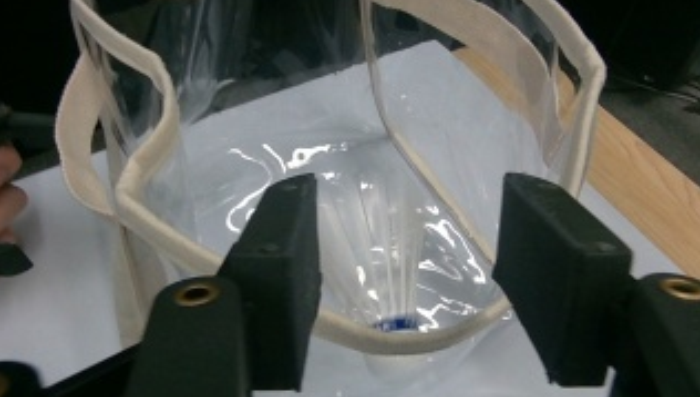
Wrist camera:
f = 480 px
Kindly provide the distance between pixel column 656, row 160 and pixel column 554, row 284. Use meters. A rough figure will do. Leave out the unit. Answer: 0.44
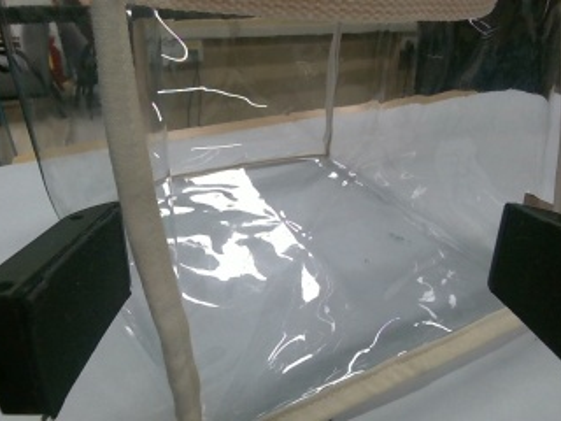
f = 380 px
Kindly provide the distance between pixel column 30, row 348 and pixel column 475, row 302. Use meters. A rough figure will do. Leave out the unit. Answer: 0.22
